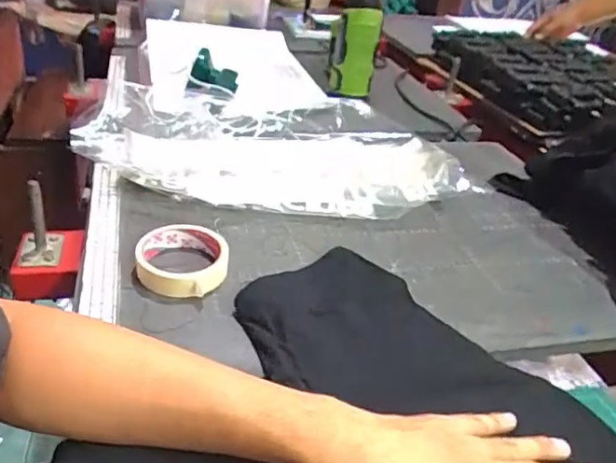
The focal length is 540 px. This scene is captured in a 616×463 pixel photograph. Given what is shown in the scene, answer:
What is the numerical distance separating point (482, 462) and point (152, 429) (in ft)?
0.726

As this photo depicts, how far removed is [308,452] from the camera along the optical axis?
32.7 cm

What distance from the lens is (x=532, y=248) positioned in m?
0.645

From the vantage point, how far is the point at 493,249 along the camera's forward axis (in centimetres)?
63.7

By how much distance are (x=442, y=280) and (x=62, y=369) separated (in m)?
0.382

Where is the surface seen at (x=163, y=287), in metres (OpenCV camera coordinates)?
(-0.137, 0.053, 0.501)

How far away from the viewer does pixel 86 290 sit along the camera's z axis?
20.26 inches

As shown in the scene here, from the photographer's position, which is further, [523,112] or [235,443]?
[523,112]

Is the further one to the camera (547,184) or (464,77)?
(464,77)

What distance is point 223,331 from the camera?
48.5 centimetres

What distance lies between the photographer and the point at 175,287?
499mm

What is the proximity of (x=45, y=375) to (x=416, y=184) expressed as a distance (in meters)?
0.504

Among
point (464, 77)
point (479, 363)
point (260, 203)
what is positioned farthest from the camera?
point (464, 77)

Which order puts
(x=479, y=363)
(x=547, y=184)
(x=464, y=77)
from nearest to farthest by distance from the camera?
(x=479, y=363), (x=547, y=184), (x=464, y=77)

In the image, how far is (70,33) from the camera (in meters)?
2.155

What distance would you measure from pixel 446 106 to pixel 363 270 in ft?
2.489

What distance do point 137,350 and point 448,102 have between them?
0.985m

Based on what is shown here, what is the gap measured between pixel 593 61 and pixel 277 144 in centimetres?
90.9

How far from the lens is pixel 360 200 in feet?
2.353

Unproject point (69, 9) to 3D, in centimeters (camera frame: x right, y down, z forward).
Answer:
(-101.8, -94.6, 222.9)

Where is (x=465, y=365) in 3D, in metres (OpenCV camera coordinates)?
(0.137, 0.117, 0.482)

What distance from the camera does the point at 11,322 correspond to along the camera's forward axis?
14.28 inches

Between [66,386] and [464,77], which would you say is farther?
[464,77]
